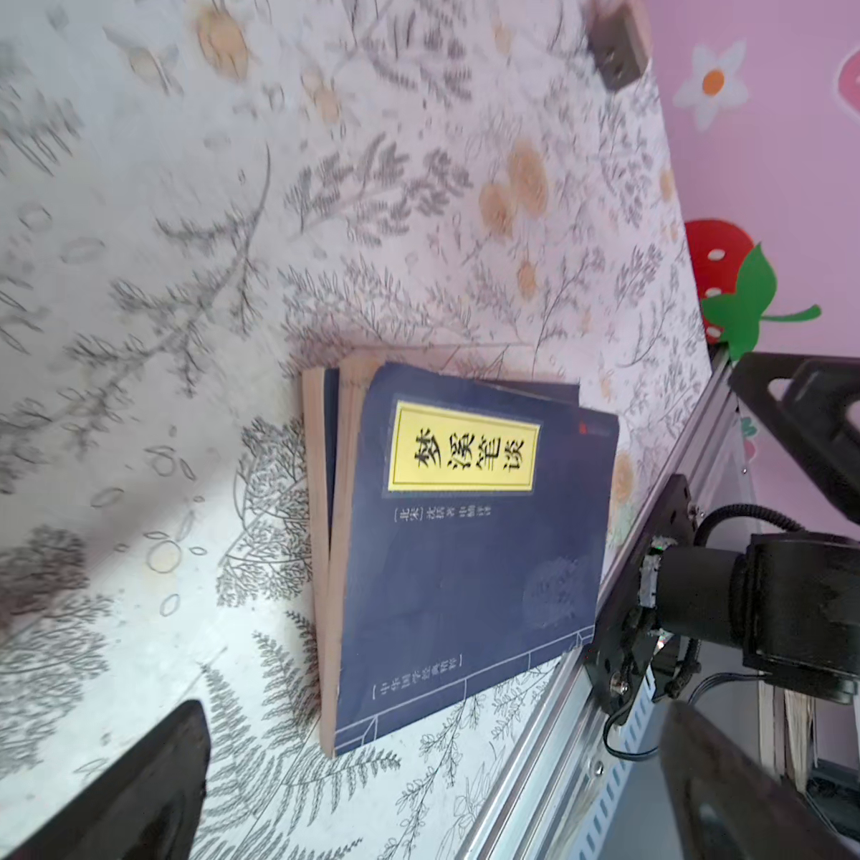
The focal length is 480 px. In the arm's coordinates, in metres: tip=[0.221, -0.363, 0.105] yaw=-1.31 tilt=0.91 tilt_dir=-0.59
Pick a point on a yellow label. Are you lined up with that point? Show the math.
Yellow label: at (454, 452)
Spot straight below the gripper: (238, 634)
Offset right in the image ≈ 0.074 m
Offset up in the image ≈ 0.059 m
Image right, in the arm's axes = (cos(yaw), sin(yaw)) = (cos(-1.31), sin(-1.31)) = (0.258, -0.966)
Image up, in the arm's axes = (-sin(yaw), cos(yaw)) = (0.966, 0.258)
Move = offset right · image right + offset up · image up = 0.074 · (0.258, -0.966) + 0.059 · (0.966, 0.258) = (0.076, -0.056) m
New position = tip + move = (0.221, -0.363) + (0.076, -0.056) = (0.297, -0.419) m
Distance to move = √(0.076² + (-0.056)²) = 0.094 m
Lined up (within 0.02 m)? 0.094 ≥ 0.02, so no
